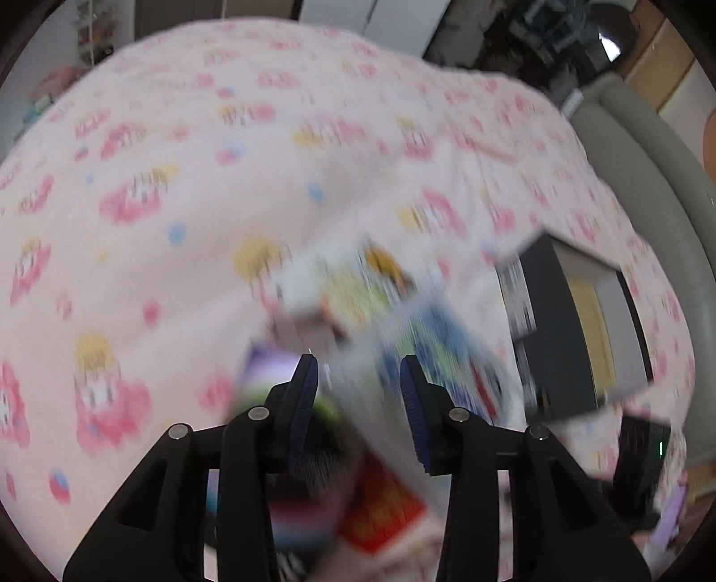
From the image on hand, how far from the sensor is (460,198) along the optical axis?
38.7 cm

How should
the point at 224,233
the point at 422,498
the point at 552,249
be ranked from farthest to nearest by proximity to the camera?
1. the point at 552,249
2. the point at 224,233
3. the point at 422,498

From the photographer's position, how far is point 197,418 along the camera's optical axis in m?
0.17

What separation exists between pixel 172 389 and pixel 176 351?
3.2cm

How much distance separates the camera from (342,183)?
0.982 ft

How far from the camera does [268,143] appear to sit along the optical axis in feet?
0.90

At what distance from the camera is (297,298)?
0.23m

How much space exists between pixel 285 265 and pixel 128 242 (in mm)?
164

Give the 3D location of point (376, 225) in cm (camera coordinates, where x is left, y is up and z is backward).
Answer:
(-2.4, 7.8, -31.5)

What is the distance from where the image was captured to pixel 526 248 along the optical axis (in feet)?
1.02

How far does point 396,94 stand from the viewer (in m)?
0.47

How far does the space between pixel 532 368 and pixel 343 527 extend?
0.891 feet

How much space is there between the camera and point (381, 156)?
0.35m

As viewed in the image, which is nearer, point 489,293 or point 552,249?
point 552,249

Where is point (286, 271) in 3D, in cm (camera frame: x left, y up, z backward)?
(6.3, 2.0, -24.6)

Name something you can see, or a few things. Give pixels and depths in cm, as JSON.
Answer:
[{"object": "dark box", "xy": [559, 326], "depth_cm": 24.7}, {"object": "pink cartoon blanket", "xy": [179, 202], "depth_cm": 22.4}]

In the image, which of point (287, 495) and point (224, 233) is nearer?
point (287, 495)

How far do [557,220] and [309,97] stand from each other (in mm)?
546
